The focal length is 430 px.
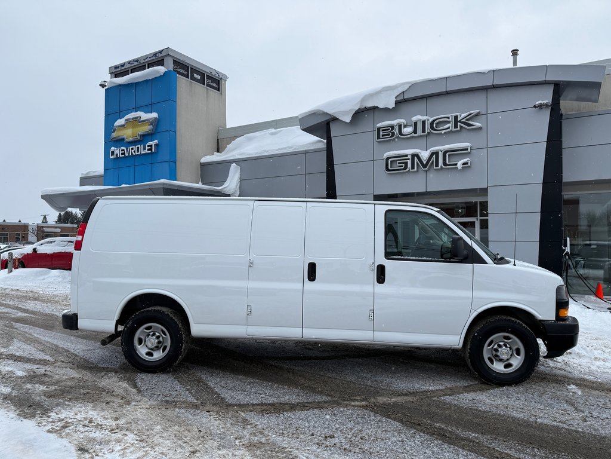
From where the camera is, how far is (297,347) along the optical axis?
6.64 m

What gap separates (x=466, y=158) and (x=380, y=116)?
9.79 ft

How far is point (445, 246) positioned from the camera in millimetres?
5078

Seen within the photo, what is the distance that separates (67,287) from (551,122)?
15.6 metres

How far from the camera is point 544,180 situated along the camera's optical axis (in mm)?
11234

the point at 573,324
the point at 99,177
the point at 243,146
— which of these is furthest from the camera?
the point at 99,177

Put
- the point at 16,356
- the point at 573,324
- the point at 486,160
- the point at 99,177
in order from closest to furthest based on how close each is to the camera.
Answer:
the point at 573,324 < the point at 16,356 < the point at 486,160 < the point at 99,177

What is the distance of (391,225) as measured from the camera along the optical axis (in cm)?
520

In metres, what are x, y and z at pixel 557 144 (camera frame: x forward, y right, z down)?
(11.12, 6.52, -2.18)

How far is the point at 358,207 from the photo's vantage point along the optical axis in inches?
207

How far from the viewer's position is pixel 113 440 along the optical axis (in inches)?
135

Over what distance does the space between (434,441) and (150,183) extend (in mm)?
14519

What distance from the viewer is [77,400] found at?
430cm

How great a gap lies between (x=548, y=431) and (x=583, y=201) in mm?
10447

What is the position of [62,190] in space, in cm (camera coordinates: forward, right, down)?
(1897, -1072, -170)

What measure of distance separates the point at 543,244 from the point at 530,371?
7.44m

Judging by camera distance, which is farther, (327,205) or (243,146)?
(243,146)

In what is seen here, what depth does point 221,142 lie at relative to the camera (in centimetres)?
2148

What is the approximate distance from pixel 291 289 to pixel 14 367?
3605mm

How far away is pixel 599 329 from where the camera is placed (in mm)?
7832

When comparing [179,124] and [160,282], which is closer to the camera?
[160,282]

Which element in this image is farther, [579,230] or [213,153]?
[213,153]

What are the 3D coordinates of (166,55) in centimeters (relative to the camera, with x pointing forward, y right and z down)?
(2019, -654, -816)
